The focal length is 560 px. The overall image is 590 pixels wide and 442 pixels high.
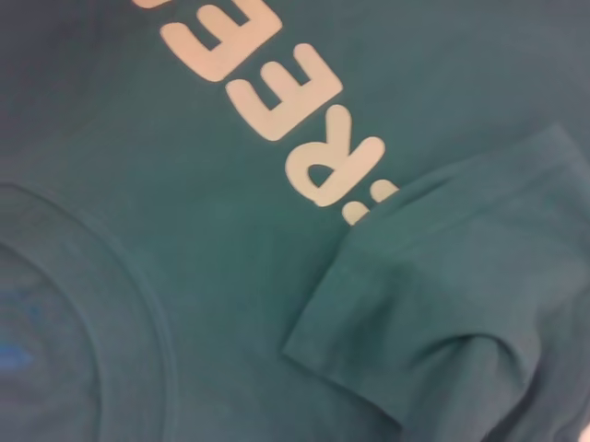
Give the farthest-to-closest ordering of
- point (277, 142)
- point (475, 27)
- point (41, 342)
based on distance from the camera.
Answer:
point (475, 27) → point (277, 142) → point (41, 342)

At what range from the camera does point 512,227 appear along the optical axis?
10.83 inches

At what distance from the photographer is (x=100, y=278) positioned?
222 mm

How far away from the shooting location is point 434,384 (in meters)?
0.233

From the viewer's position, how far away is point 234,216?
24.4cm

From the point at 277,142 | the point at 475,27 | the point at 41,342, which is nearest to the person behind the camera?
the point at 41,342

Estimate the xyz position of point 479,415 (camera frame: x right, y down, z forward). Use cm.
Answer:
(7.3, 7.9, 22.9)

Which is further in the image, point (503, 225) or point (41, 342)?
point (503, 225)

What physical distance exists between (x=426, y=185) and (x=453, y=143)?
0.030 meters

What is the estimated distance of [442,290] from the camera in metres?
0.245

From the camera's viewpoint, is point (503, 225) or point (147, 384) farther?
point (503, 225)

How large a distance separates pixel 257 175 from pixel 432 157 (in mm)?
90

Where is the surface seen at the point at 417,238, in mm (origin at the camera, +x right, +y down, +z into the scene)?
(53, 8, 255)

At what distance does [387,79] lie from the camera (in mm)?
287

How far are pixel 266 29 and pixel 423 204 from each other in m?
0.116

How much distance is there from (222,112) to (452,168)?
0.116 metres

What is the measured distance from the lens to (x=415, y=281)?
24.5 centimetres

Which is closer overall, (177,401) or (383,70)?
(177,401)

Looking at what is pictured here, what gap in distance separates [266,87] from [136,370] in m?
0.140

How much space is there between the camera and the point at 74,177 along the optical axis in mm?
231

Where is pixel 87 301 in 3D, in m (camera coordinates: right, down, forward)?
(-0.083, 0.031, 0.218)

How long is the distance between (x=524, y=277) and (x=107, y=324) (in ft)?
0.604

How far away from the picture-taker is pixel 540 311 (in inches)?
10.20
